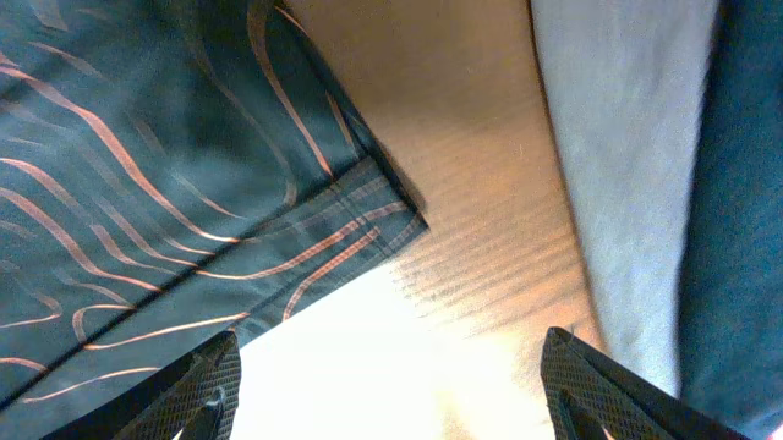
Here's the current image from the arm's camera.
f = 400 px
Tell me the along-axis distance from the gripper's tips to the cloth at x=204, y=201. Give it in cm. Roughly is fine. Write numbers in words. -> Six centimetres.
What lateral correction lines the TCP up with the cloth at x=204, y=201? Give it in cm. Roughly is fine. Write numbers in words. -> Seven centimetres to the left.
Looking at this wrist-camera photo, should the end effector go up or down to be pointed right at the cloth at x=204, y=201? -> Up.
